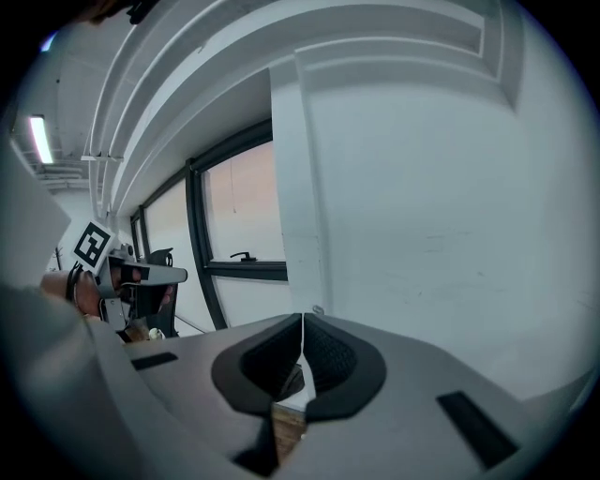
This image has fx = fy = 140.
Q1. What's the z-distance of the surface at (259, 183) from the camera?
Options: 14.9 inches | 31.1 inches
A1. 31.1 inches

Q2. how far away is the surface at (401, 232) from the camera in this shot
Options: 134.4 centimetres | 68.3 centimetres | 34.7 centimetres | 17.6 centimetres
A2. 34.7 centimetres

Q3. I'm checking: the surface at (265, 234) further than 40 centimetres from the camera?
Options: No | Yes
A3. Yes

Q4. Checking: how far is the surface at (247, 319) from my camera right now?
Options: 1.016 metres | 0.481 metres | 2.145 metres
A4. 1.016 metres

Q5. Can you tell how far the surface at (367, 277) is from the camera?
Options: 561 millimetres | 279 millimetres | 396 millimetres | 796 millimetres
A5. 396 millimetres

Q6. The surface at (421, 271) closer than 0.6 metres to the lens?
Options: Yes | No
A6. Yes

